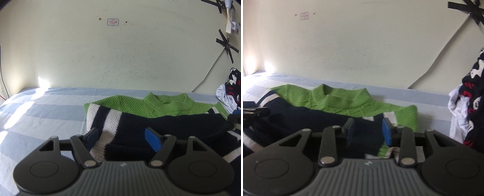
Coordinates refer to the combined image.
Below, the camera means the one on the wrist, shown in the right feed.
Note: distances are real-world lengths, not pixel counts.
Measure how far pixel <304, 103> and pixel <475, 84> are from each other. 389 millimeters.
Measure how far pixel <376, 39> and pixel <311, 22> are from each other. 219 millimeters.
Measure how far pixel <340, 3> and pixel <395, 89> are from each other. 297 millimeters.
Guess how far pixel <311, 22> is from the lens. 356 millimeters.
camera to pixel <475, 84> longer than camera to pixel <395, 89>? No.
